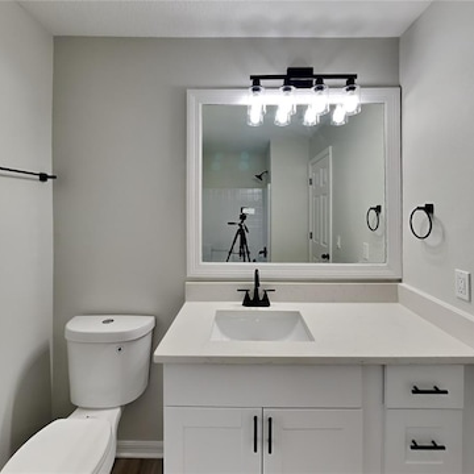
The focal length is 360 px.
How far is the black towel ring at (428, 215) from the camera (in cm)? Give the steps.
Endpoints: (423, 204), (423, 240)
True size ≈ 15.9 cm
Size in pixels = 240 - 204 = 36 px
Distance from the camera = focal length * true size / size in pixels = 360 * 15.9 / 36 = 159.0 cm
